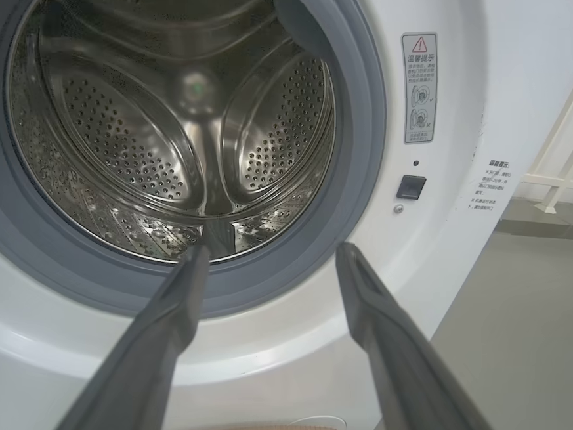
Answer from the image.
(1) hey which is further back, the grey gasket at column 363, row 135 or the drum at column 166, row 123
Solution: The drum lies farther out.
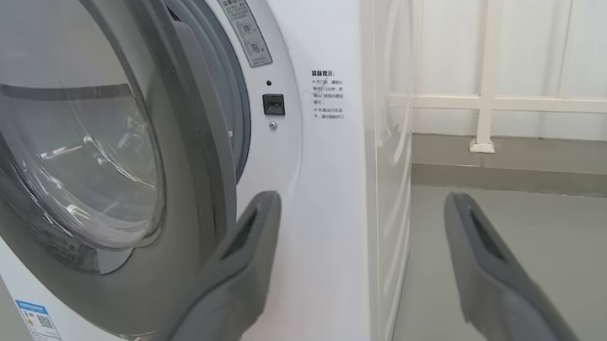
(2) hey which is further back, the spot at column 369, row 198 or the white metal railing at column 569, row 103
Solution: The white metal railing at column 569, row 103 lies farther out.
